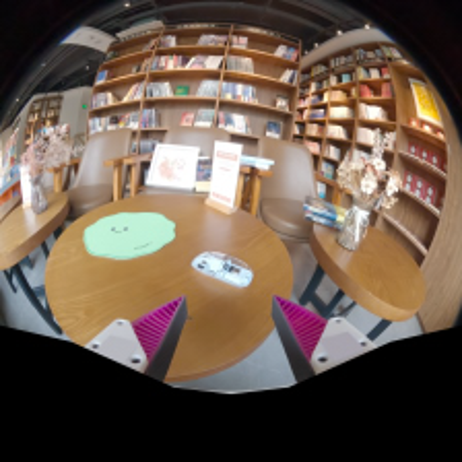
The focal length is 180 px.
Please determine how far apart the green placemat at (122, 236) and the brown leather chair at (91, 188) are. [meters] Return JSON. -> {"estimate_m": 0.909}
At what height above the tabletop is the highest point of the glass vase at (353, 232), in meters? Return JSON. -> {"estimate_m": 0.152}
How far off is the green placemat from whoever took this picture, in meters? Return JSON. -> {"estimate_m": 0.378}
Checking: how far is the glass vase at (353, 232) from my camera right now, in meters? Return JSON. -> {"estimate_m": 0.453}
